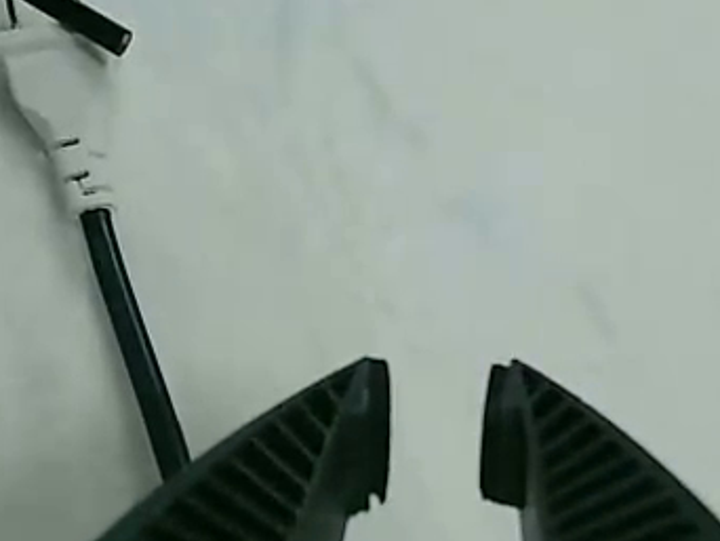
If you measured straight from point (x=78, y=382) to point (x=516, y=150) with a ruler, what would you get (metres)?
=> 0.097m
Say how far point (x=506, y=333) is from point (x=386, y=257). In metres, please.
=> 0.028m
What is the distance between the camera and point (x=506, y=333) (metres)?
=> 0.185m
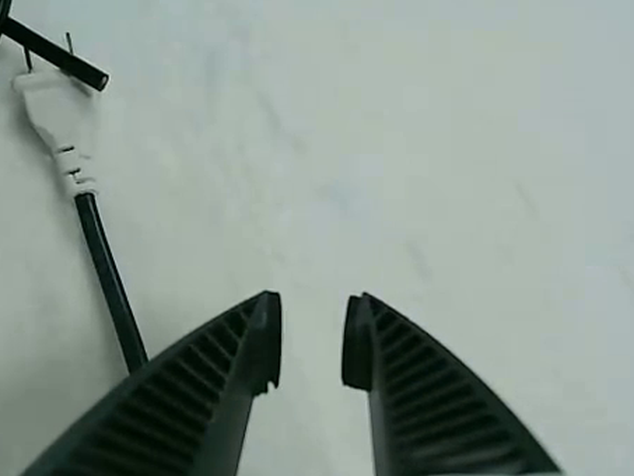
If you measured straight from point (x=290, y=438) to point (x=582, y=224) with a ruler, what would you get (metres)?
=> 0.114m
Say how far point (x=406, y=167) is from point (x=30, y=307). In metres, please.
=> 0.117m
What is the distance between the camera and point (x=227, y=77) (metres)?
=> 0.203m
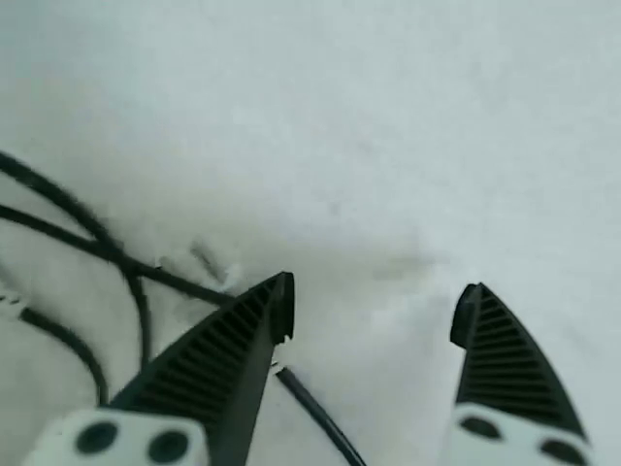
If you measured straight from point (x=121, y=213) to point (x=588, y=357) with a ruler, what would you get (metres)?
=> 0.157m
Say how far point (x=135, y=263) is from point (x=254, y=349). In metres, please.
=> 0.061m
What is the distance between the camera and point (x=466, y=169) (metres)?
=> 0.125m
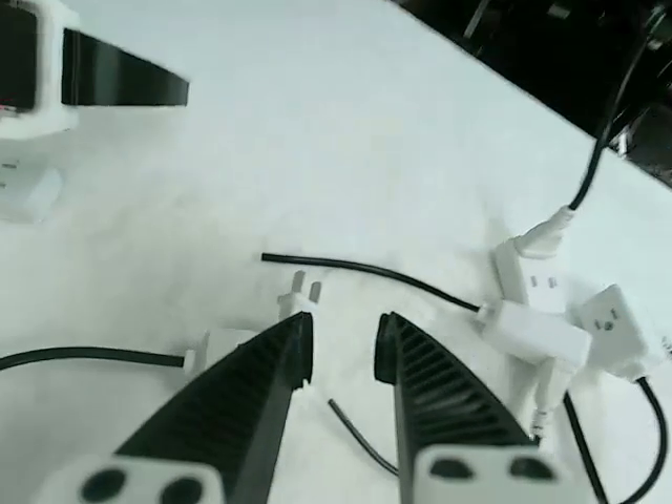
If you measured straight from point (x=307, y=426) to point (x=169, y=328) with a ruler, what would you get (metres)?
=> 0.086m
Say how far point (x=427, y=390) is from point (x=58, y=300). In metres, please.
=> 0.211m
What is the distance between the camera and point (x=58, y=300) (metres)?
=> 0.241m
